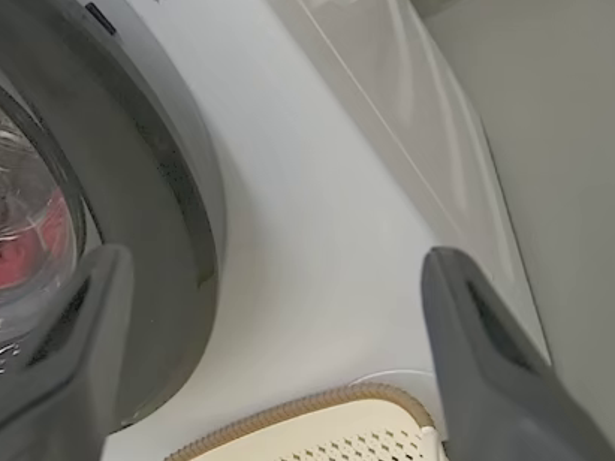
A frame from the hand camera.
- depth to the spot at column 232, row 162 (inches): 17.8
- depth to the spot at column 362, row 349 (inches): 22.2
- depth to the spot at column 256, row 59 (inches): 16.0
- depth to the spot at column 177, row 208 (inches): 16.2
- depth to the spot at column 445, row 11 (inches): 49.0
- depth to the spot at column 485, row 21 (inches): 44.8
